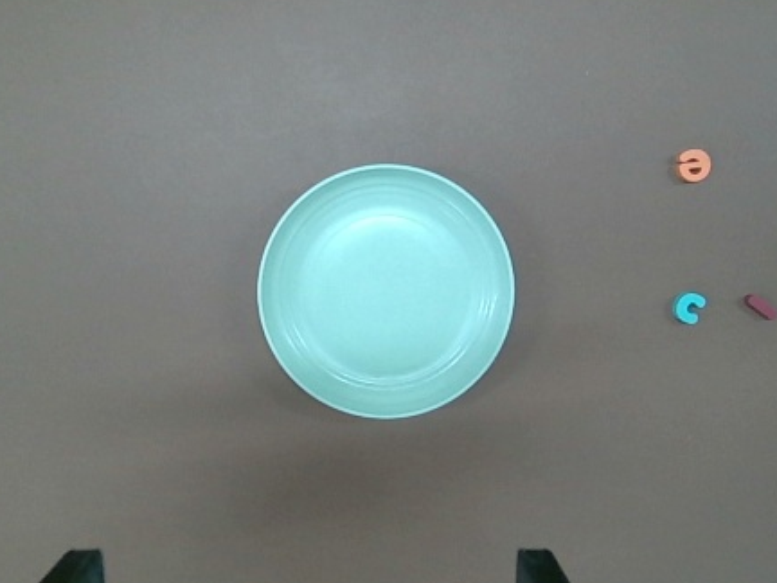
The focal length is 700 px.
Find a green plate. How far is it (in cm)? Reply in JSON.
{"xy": [384, 274], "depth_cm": 55.6}
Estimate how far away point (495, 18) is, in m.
0.537
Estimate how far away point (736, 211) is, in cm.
55.8
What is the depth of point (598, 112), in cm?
54.7
